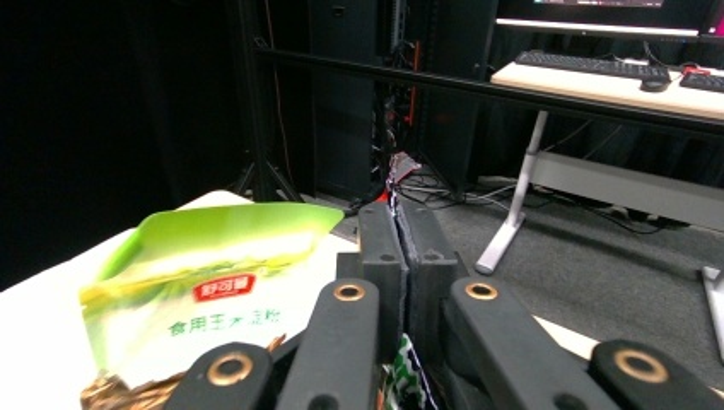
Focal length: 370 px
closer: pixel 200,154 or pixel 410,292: pixel 410,292
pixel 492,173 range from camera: 203 centimetres
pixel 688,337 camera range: 120 centimetres
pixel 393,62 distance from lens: 171 centimetres
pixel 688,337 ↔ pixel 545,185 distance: 69 centimetres
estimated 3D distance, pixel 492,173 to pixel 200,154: 147 centimetres
